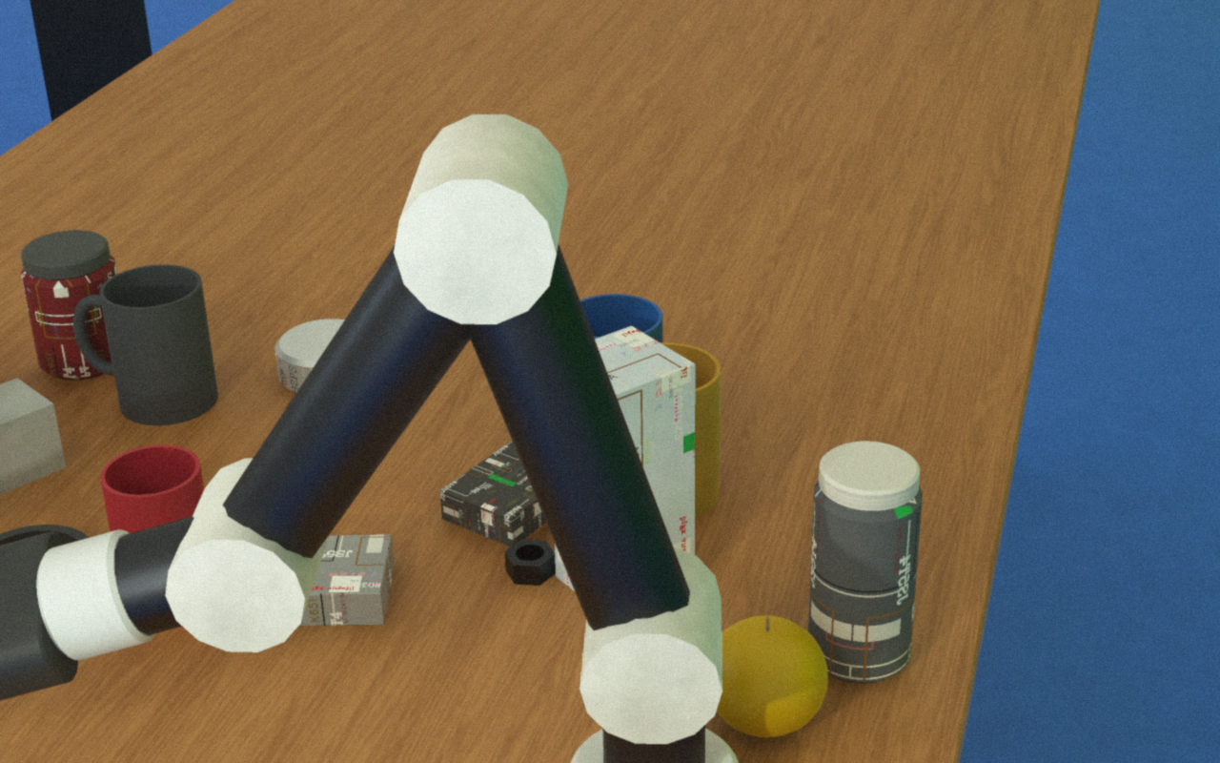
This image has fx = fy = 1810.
the box seen at (494, 499) distance from lens: 134 centimeters
the nut seen at (530, 562) distance from lens: 129 centimeters
the jar seen at (58, 295) distance from lens: 152 centimeters
the mug seen at (154, 343) distance from lens: 146 centimeters
the spot at (901, 583) distance from lens: 115 centimeters
the spot at (711, 646) distance from lens: 99 centimeters
